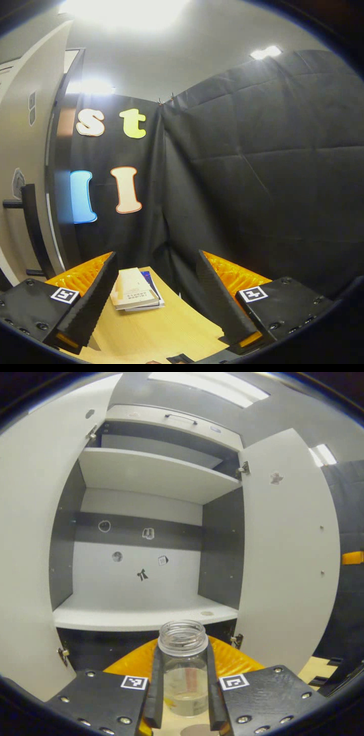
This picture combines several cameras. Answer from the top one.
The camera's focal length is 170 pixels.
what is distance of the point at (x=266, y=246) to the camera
~0.553 metres
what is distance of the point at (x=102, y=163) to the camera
~0.854 metres
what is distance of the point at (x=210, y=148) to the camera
~0.810 metres
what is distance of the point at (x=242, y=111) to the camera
~0.658 metres
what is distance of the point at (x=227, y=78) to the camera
~0.702 metres
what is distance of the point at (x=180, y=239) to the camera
~0.917 metres
